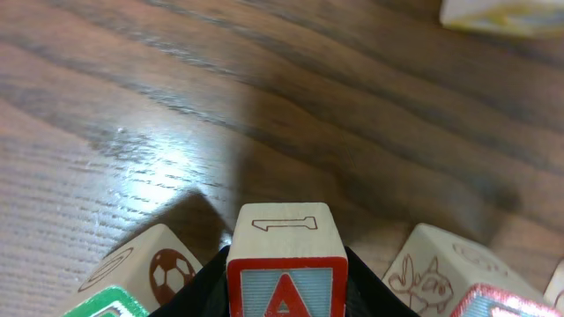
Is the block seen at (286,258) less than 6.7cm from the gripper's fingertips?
yes
